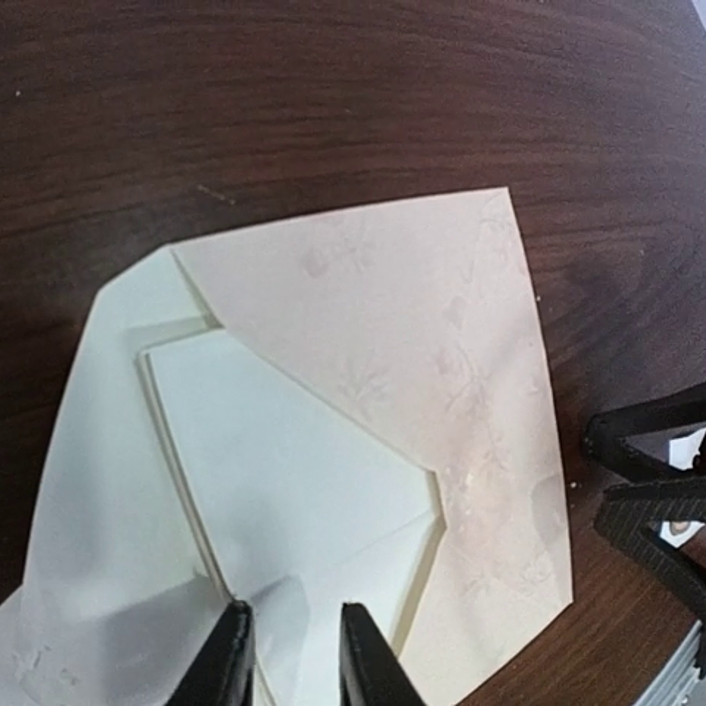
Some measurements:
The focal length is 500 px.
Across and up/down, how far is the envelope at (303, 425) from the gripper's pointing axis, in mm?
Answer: Right 1 mm / up 26 mm
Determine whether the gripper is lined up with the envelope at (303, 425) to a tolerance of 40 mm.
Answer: Yes
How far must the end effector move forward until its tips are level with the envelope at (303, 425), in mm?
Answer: 37 mm
